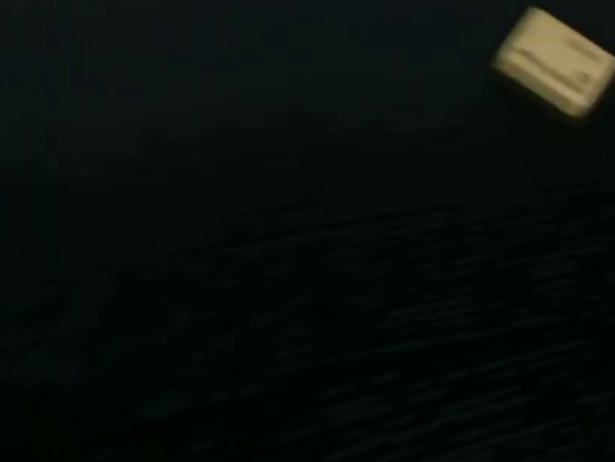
(1) How wide must the gripper open to fit around the tan eraser at (x=547, y=56)?
Options: 41 millimetres | 61 millimetres | 27 millimetres
Solution: 27 millimetres
(2) What is the maximum extent of the tan eraser at (x=547, y=56)?
Options: 38 millimetres | 58 millimetres | 26 millimetres | 86 millimetres
Solution: 38 millimetres
(3) For this image, determine the depth of the tan eraser at (x=547, y=56).
Options: 1204 millimetres | 327 millimetres | 504 millimetres | 779 millimetres
Solution: 327 millimetres
